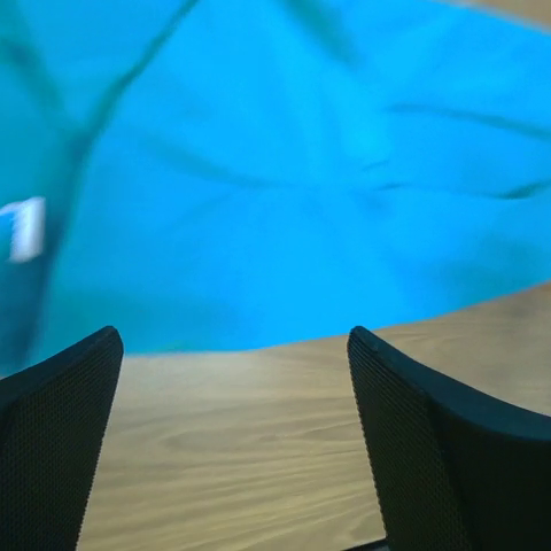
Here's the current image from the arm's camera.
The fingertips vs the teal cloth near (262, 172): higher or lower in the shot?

lower

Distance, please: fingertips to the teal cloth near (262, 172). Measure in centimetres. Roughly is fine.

roughly 14 centimetres

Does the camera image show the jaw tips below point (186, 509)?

no

